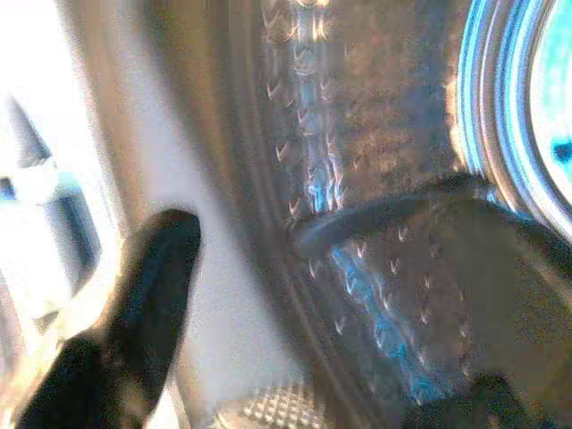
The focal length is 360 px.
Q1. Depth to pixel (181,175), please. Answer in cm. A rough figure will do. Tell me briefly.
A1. The estimated depth of pixel (181,175) from the camera is 23 cm.

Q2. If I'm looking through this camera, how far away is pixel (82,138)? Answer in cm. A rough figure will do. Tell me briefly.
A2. The estimated depth of pixel (82,138) from the camera is 21 cm.

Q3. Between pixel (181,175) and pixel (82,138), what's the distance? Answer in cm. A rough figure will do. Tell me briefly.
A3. Measured point to point, pixel (181,175) and pixel (82,138) are 6 cm apart.

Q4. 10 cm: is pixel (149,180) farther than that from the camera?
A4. yes

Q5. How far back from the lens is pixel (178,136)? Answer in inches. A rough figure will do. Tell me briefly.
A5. Along the camera's viewing axis, pixel (178,136) is 9 in out.

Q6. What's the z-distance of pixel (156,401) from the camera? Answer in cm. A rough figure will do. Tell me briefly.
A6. Pixel (156,401) sits 7 cm from the camera.

